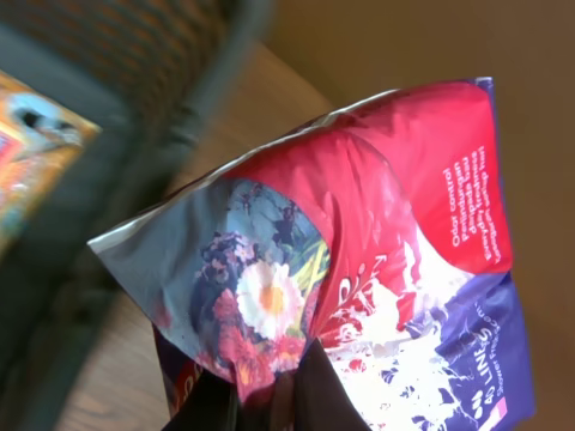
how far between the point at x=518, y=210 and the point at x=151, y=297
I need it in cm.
75.7 centimeters
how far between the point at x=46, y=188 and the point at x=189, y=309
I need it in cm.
39.3 centimeters
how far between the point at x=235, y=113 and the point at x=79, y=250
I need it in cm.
29.3 centimeters
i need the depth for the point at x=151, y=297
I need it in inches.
2.7 inches
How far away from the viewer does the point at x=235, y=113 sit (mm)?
569 millimeters
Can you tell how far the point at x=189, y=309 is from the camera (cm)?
6.8 centimeters
